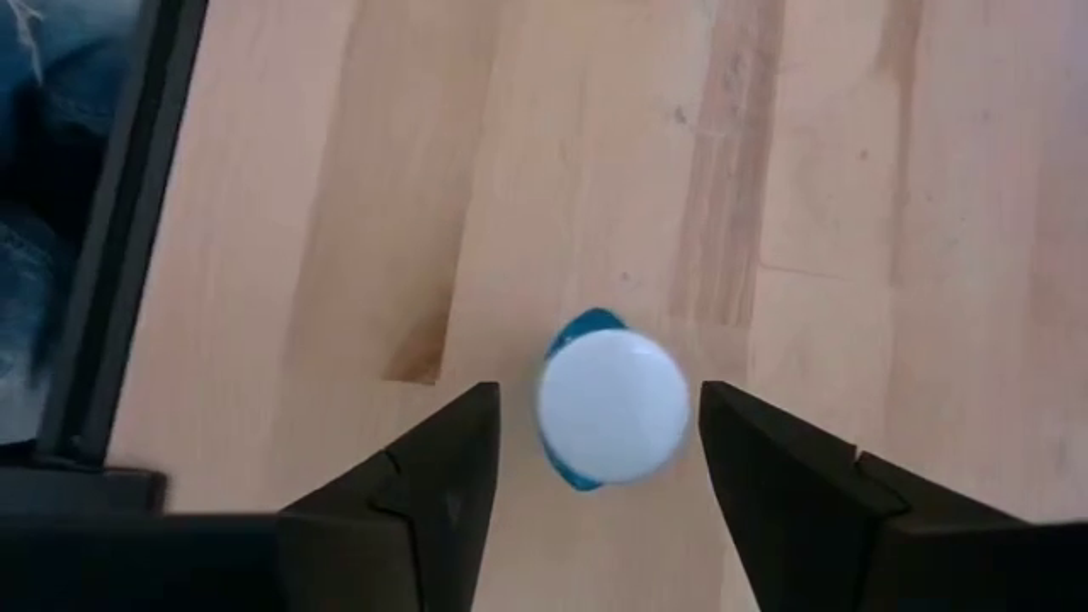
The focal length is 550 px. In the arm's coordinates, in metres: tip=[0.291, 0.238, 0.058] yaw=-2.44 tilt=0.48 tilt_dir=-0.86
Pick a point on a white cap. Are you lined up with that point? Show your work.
White cap: at (614, 413)
Where the gripper would land: (599, 403)
Error right in the image ≈ -0.001 m
Error up in the image ≈ -0.001 m
Image right, in the arm's axes = (cos(yaw), sin(yaw)) = (cos(-2.44), sin(-2.44)) = (-0.764, -0.645)
Image up, in the arm's axes = (-sin(yaw), cos(yaw)) = (0.645, -0.764)
Move = error right × image right + error up × image up = -0.001 × (-0.764, -0.645) + (-0.001) × (0.645, -0.764) = (0.000, 0.001) m
New position = tip + move = (0.291, 0.238) + (0.000, 0.001) = (0.291, 0.239) m
Length of the move = √(0.000² + 0.001²) = 0.001 m
Lined up (within 0.02 m)? 0.001 < 0.02, so yes
